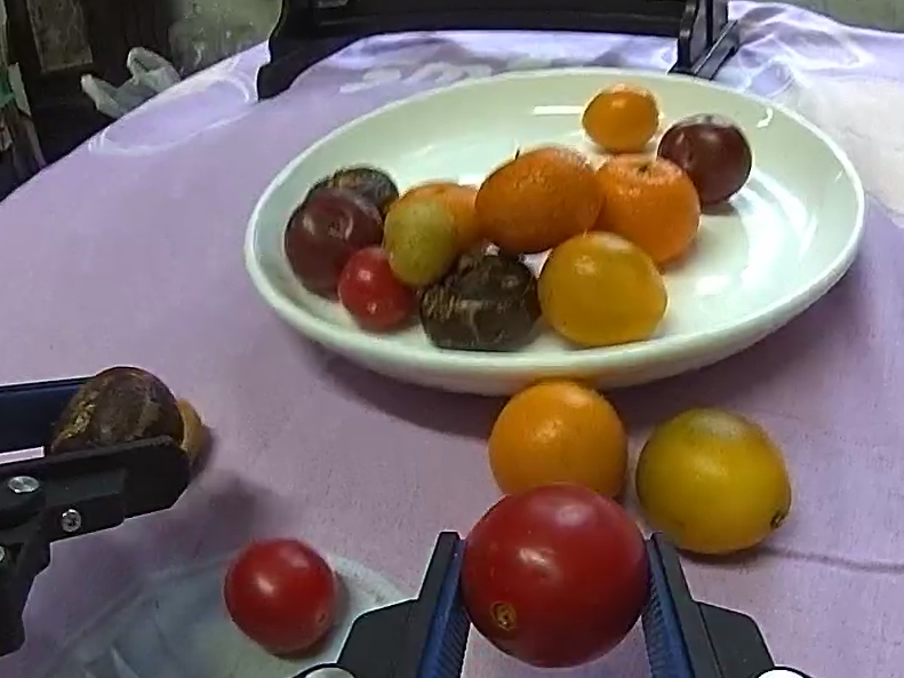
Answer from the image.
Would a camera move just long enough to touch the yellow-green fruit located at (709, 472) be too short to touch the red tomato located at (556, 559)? No.
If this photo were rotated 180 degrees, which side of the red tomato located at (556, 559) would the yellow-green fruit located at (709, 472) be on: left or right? Left.
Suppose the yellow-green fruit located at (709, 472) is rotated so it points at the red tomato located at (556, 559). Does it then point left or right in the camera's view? Left.
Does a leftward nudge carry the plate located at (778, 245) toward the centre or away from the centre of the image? Toward the centre.
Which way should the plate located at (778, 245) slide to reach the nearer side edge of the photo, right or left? Right.
